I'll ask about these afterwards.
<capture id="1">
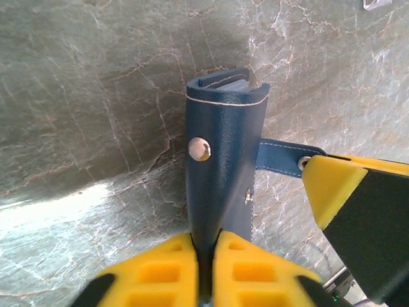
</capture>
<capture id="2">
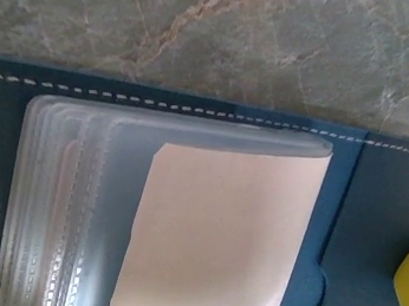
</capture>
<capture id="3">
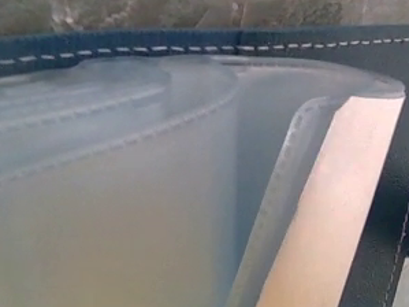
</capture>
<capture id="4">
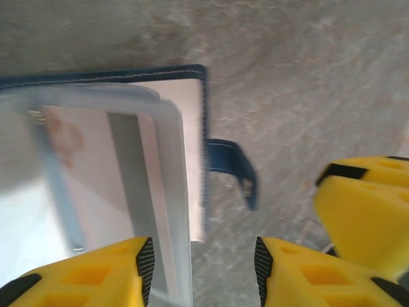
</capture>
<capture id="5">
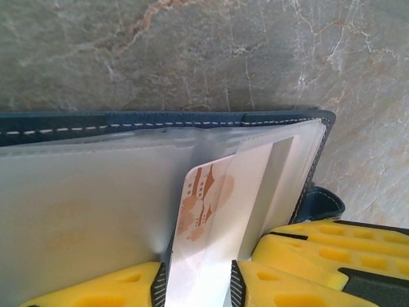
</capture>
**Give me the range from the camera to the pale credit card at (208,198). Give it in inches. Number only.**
3.9

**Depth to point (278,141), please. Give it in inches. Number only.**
4.5

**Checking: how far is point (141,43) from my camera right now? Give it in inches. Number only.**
2.7

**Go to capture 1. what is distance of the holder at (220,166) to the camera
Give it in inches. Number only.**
2.8

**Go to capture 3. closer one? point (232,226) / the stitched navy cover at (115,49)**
stitched navy cover at (115,49)

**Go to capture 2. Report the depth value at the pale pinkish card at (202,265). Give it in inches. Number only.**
3.9

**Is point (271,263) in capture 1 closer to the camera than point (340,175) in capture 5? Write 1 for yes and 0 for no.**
1

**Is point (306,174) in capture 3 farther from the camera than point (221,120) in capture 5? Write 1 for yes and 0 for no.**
1

